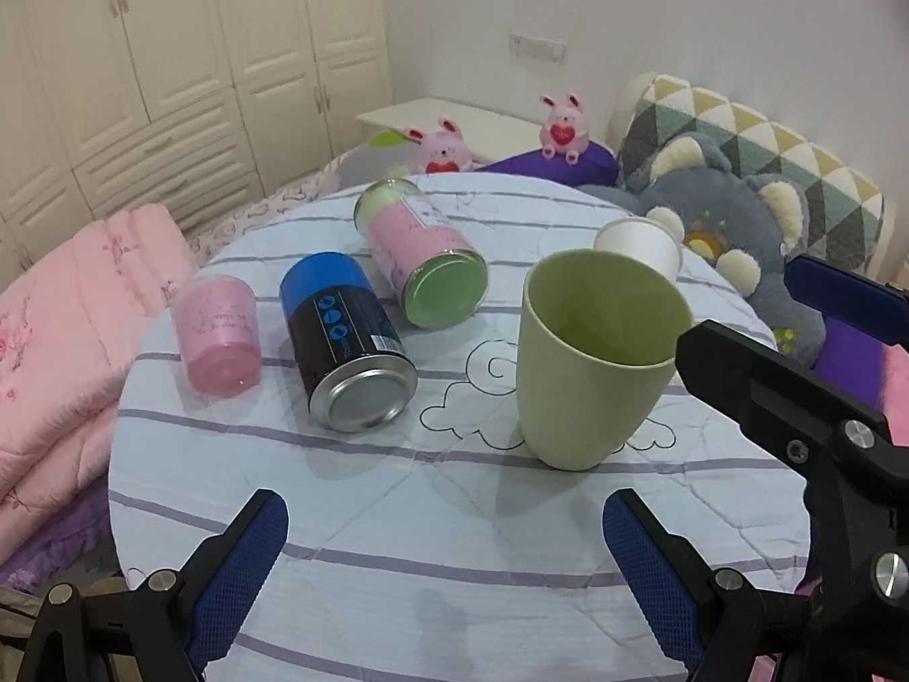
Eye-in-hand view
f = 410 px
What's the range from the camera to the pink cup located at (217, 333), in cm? 24.0
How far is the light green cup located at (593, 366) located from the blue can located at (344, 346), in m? 0.127
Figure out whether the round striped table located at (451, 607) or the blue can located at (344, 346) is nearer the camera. round striped table
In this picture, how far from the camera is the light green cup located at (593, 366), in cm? 14.6
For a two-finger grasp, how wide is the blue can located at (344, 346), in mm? 60
